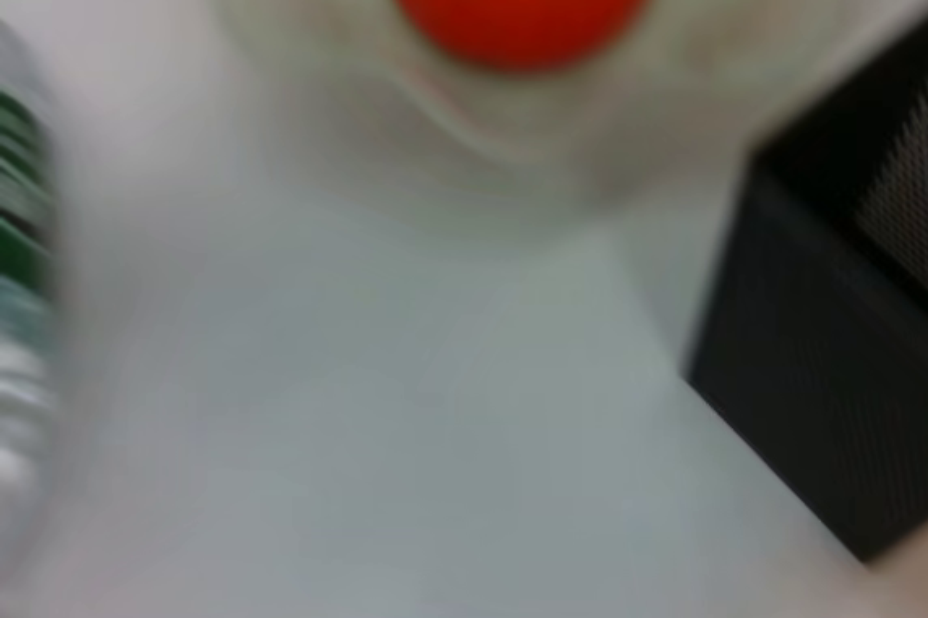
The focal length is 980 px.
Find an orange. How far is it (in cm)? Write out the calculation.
Pixel: (516, 25)
Opposite edges: (414, 24), (628, 24)
Size in pixels = 628 - 414 = 214 px
Actual size: about 6.6 cm
Distance from the camera = focal length * actual size / size in pixels = 980 * 6.6 / 214 = 30.2 cm
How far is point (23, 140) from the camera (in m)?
0.275
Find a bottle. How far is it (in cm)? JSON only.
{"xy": [26, 187], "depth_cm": 27.2}
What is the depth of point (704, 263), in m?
0.303
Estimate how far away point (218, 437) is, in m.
0.284
